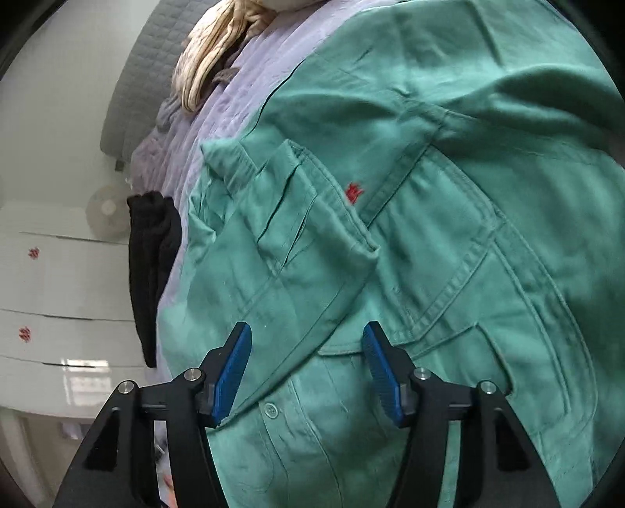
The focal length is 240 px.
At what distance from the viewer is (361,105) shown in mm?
115

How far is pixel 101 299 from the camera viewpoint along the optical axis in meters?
1.43

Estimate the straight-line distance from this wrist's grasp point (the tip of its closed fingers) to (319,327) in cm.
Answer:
1.9

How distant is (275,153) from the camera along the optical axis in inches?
7.32

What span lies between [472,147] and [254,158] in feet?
0.61

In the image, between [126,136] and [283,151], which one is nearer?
[283,151]

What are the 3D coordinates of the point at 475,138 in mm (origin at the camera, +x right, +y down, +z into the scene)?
(72, -54, 72)

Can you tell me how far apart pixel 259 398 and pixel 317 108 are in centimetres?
24.1

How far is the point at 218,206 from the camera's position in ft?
0.87

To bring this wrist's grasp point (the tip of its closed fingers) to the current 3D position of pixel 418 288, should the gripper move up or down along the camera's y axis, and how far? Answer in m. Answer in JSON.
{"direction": "up", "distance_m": 0.026}

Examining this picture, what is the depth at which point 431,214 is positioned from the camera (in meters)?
0.10

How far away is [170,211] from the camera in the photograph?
0.50m

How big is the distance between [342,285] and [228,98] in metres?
0.42

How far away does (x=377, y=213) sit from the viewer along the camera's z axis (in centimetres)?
11.7

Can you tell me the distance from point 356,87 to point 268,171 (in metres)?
0.10

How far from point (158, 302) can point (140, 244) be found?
13.7cm

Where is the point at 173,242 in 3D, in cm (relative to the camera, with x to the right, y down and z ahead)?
(-26.8, -4.5, 43.2)

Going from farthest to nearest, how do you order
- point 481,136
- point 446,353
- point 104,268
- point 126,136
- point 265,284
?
point 104,268, point 126,136, point 265,284, point 446,353, point 481,136

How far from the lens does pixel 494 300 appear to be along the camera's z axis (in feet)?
0.25

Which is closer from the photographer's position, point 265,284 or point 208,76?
point 265,284

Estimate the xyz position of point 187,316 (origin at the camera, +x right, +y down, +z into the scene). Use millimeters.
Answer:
(-170, 73, 309)

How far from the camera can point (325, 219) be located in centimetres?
14.3

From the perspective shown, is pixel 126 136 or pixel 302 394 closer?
pixel 302 394

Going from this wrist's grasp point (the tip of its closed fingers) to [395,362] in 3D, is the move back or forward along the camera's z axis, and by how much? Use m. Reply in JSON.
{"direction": "back", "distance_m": 0.047}

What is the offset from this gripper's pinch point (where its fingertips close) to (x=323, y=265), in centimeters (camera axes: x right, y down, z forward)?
(0.9, -3.6, 1.7)

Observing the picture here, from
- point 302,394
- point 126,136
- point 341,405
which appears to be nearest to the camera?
point 341,405

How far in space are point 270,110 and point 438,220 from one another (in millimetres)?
179
